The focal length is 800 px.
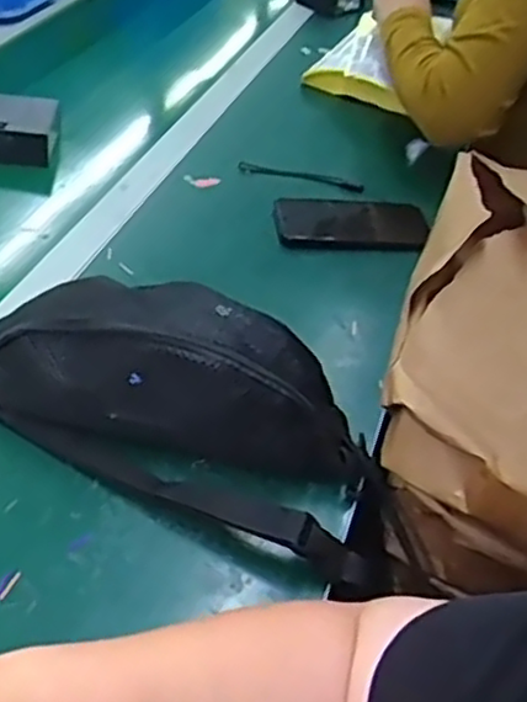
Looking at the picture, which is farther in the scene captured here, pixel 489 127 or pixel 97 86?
pixel 97 86

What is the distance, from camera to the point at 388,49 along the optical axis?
3.188ft

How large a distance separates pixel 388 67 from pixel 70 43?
62.0 centimetres

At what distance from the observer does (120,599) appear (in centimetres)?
49.4

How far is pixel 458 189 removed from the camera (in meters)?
0.736

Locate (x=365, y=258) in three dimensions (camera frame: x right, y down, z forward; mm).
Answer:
(99, -91, 789)

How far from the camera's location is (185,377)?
54.5 centimetres

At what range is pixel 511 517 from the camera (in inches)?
19.87

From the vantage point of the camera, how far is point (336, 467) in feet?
1.863

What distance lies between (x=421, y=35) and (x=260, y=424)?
1.998 feet

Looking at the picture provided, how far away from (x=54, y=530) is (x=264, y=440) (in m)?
0.155

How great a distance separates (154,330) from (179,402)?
55 millimetres

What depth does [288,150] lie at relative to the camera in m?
0.892

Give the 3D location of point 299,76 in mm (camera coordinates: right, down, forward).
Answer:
(48, -365, 1075)

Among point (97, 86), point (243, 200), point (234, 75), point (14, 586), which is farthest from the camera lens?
point (97, 86)

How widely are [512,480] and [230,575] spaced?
0.187 m

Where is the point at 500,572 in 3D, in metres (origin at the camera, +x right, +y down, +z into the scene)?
(0.162, 0.152, 0.558)

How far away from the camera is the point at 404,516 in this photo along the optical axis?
58.1cm

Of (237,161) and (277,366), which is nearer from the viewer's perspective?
(277,366)

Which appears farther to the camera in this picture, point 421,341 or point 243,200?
point 243,200

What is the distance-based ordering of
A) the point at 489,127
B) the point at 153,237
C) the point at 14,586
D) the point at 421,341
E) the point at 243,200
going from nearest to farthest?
the point at 14,586 < the point at 421,341 < the point at 153,237 < the point at 243,200 < the point at 489,127

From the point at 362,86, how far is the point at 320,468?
634 mm

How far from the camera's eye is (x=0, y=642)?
463 mm
